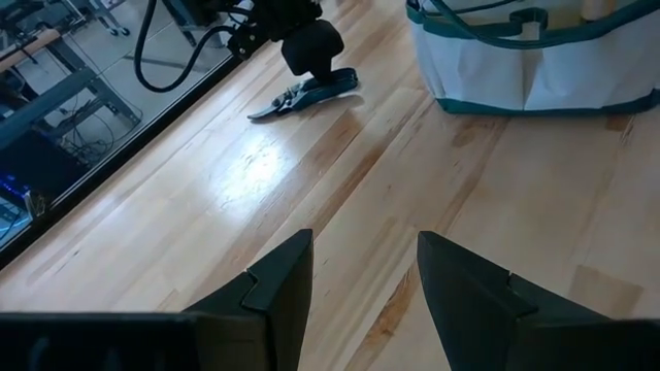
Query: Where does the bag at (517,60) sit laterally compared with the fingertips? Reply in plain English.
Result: Compared with the fingertips, the bag sits off to the side by 12.8 centimetres right.
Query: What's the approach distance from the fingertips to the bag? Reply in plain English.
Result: The approach depth from the fingertips to the bag is about 17.0 centimetres.
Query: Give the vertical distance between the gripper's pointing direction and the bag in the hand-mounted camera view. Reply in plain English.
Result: In the wrist view, the vertical jog that puts the tool tip in line with the bag is 6.1 centimetres up.
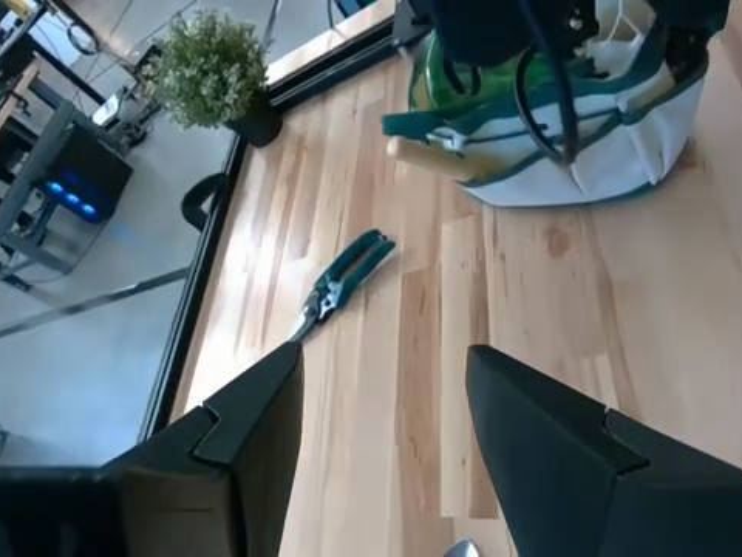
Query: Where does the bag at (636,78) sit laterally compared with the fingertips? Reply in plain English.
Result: Compared with the fingertips, the bag at (636,78) sits off to the side by 18.2 centimetres right.
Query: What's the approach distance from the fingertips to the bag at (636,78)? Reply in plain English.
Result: The approach depth from the fingertips to the bag at (636,78) is about 24.9 centimetres.
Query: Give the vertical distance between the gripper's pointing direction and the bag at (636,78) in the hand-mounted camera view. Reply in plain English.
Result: In the wrist view, the vertical jog that puts the tool tip in line with the bag at (636,78) is 7.0 centimetres up.
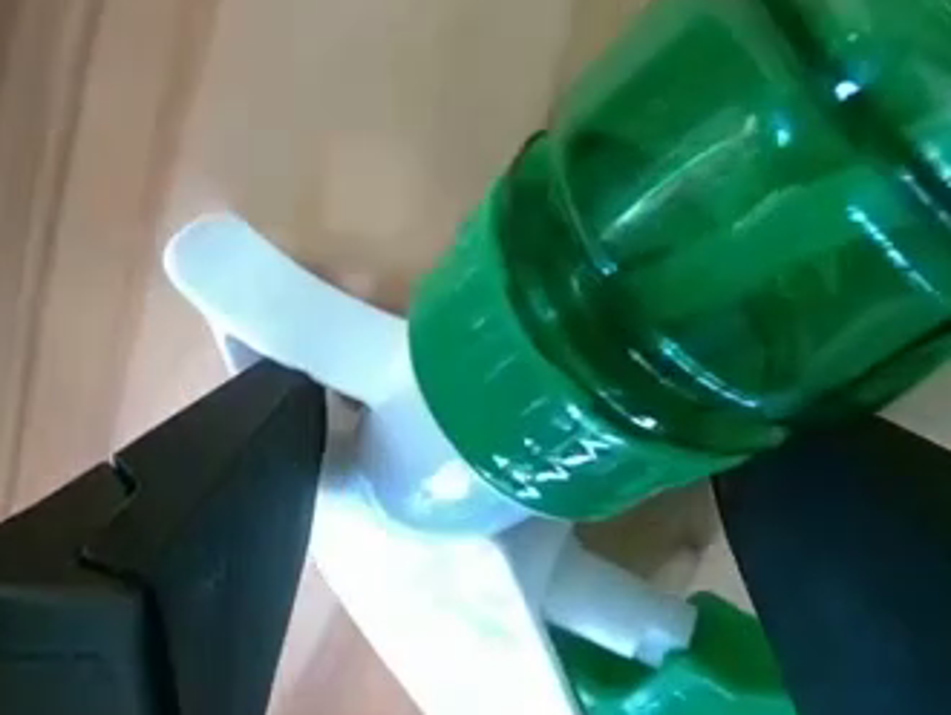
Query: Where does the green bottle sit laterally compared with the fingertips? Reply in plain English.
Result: Compared with the fingertips, the green bottle sits off to the side by 1.9 centimetres right.
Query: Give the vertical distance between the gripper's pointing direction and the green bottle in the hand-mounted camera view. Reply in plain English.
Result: In the wrist view, the vertical jog that puts the tool tip in line with the green bottle is 3.6 centimetres up.
